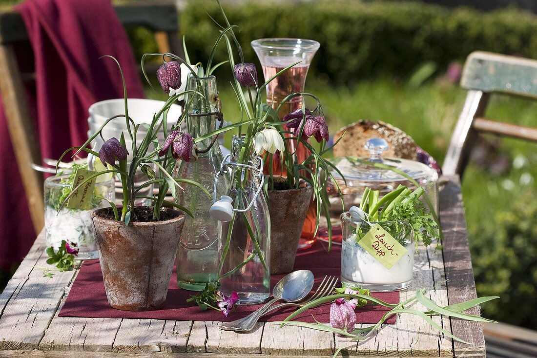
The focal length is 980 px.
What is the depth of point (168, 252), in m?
1.169
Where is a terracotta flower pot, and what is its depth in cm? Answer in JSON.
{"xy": [136, 259], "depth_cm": 115.5}
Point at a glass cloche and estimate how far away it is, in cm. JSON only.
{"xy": [378, 176], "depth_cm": 144.9}
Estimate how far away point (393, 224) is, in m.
1.224
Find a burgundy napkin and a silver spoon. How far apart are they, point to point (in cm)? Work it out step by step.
Burgundy napkin: at (179, 309), depth ≈ 120.3 cm
Silver spoon: at (279, 291), depth ≈ 123.2 cm
Difference across the image ≈ 12.5 cm
Depth difference = 123.2 − 120.3 = 2.9 cm
Distance = √(difference across the image² + depth difference²) = √(12.5² + 2.9²) = 12.8 cm
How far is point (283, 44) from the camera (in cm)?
138.9
